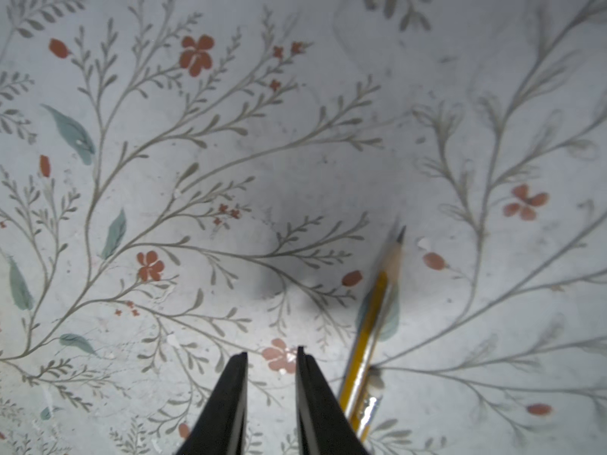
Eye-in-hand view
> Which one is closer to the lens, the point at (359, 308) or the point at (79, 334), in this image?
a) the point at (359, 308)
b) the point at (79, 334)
a
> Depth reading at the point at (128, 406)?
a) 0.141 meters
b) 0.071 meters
a
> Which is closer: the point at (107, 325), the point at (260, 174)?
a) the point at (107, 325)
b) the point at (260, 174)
b
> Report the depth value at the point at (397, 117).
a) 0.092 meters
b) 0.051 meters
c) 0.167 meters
a
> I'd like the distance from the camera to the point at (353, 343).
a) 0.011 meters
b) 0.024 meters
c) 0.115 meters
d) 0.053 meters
c
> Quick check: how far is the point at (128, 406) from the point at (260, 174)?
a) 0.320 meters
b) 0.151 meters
b
